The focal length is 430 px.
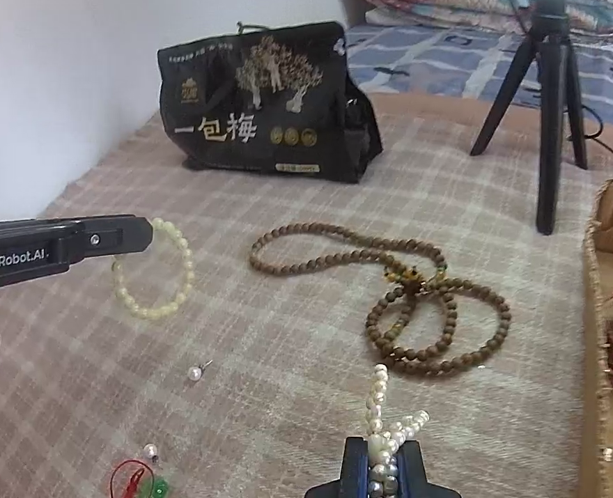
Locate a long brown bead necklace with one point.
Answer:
(412,300)

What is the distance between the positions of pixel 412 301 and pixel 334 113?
184mm

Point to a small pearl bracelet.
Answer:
[379,447]

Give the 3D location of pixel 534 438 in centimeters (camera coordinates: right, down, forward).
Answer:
(11.4, 9.3, 17.8)

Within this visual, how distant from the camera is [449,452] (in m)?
0.186

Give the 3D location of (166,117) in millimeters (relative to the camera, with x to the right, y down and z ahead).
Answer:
(-165, -157, 466)

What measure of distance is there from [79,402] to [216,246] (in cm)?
16.8

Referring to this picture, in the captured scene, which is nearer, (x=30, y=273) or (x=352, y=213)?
(x=30, y=273)

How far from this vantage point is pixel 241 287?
314mm

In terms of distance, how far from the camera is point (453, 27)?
0.975 meters

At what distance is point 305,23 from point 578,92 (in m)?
0.831

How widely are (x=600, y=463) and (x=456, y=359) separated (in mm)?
113

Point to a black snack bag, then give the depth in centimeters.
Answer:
(266, 105), 40.5 centimeters

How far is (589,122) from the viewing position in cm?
44.2

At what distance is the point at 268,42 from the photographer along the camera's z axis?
35.7 cm

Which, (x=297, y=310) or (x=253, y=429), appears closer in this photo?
(x=253, y=429)

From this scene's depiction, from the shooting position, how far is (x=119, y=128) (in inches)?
24.86

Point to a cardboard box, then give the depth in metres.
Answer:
[600, 411], 0.125 metres

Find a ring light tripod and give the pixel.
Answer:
(552, 91)

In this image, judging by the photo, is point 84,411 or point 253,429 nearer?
point 253,429

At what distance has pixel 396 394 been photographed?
0.717ft

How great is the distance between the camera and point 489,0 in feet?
2.927
